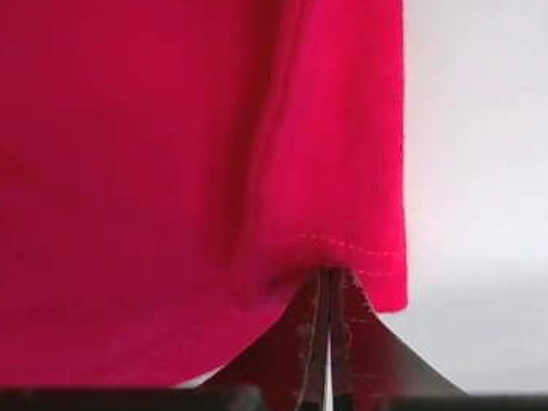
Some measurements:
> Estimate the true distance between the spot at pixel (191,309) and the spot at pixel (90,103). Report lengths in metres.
0.064 m.
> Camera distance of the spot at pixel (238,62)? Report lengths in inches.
4.8 in.
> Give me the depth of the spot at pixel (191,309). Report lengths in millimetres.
166 mm.
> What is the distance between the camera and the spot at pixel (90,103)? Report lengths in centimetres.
12.6 cm.
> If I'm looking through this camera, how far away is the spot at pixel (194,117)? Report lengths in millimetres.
130 mm.
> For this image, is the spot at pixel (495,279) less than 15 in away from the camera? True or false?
True.
